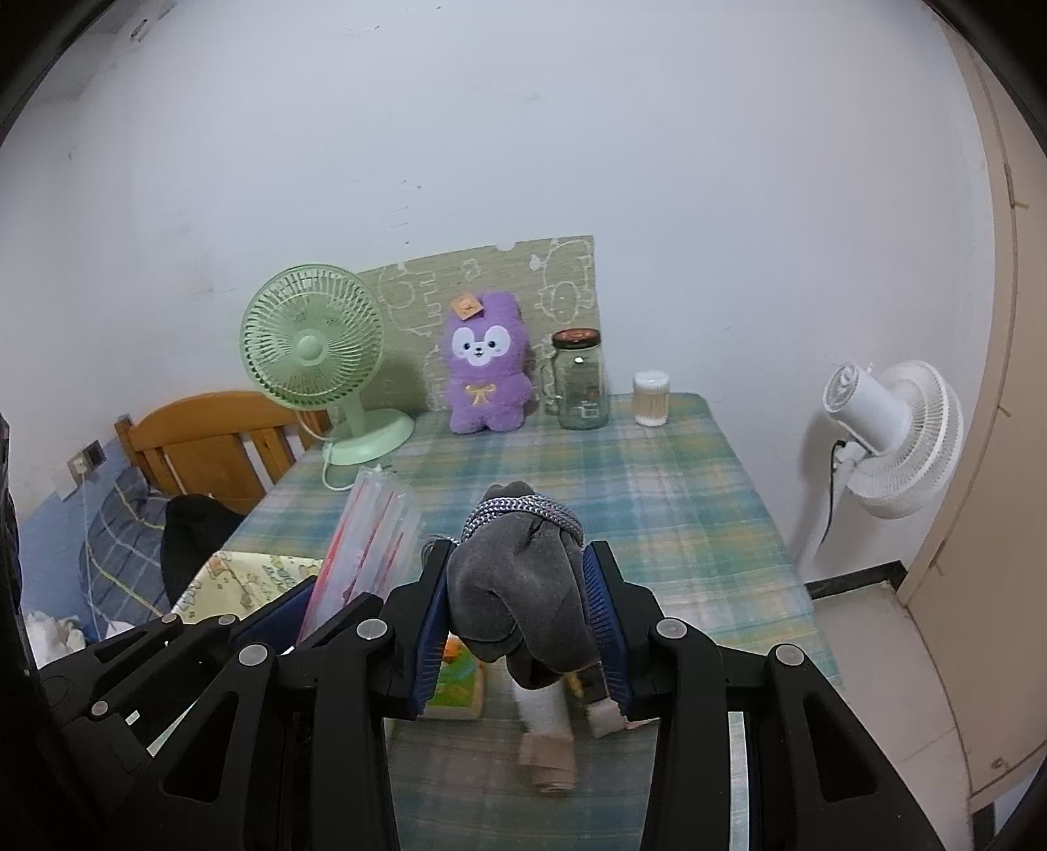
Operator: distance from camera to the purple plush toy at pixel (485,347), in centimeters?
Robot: Roughly 58.9cm
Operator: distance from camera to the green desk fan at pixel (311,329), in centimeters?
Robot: Roughly 46.7cm
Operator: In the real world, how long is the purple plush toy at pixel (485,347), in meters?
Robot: Roughly 0.217m
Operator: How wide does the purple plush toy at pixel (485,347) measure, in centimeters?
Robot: Roughly 11.6cm
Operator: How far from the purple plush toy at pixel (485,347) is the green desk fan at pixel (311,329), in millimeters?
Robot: Roughly 255mm
